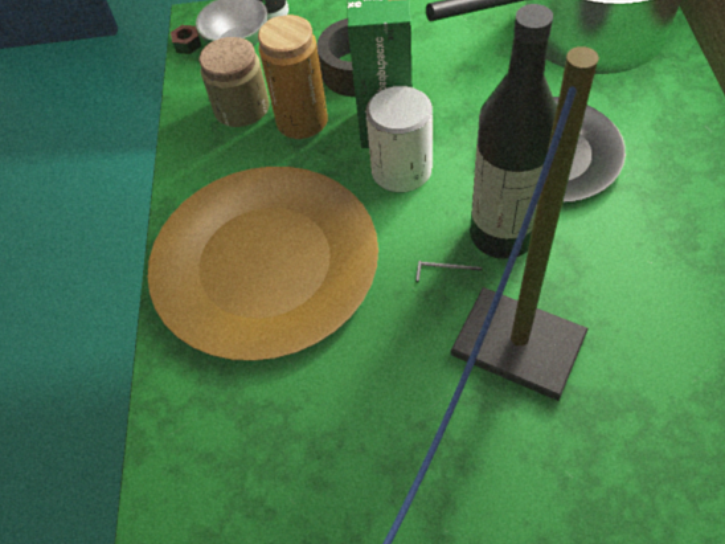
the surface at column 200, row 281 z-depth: 84.0 cm
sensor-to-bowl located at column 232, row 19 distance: 107.9 cm
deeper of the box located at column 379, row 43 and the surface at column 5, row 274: the surface at column 5, row 274
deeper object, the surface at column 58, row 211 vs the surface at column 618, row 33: the surface at column 58, row 211
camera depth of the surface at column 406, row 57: 81.4 cm
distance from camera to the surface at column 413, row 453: 71.8 cm
